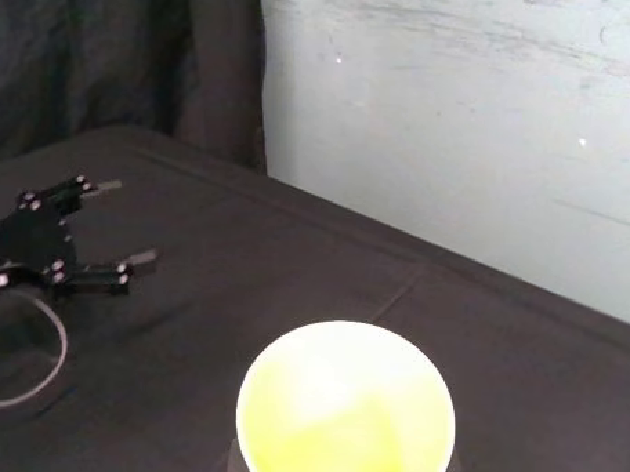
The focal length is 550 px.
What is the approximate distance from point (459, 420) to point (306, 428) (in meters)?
0.26

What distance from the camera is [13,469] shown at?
364mm

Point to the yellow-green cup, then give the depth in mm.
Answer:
(346, 439), 180 mm

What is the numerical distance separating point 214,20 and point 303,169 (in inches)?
12.99

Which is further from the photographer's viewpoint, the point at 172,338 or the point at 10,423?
the point at 172,338

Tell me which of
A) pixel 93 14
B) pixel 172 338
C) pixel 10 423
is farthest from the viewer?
pixel 93 14

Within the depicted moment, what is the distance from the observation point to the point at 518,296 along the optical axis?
0.52 meters

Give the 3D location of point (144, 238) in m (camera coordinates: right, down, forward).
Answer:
(-0.191, 0.003, 0.609)

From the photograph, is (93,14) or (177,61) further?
(177,61)

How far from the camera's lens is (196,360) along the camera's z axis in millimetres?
451

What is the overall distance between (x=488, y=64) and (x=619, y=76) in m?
0.17

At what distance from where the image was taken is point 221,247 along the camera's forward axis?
592 mm

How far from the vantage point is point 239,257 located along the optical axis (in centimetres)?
57.7

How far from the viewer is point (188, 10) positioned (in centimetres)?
87.4

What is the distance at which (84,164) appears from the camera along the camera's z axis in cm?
76.4

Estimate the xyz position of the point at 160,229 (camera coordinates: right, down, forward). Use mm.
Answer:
(-176, -6, 623)

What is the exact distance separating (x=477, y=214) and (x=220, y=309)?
503 millimetres

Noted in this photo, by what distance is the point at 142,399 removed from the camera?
416mm
